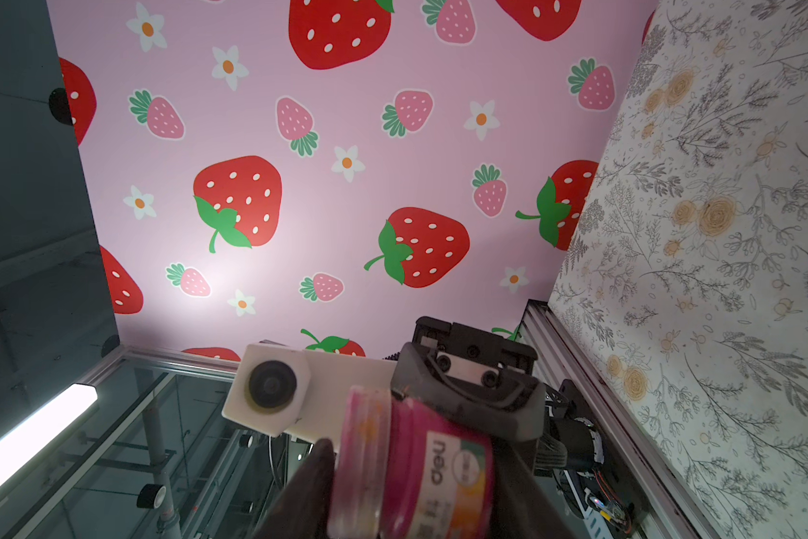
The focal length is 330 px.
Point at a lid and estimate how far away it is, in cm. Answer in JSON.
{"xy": [357, 461], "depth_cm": 7.3}
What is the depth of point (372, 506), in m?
0.071
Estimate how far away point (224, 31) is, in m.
0.534
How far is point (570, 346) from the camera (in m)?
0.557
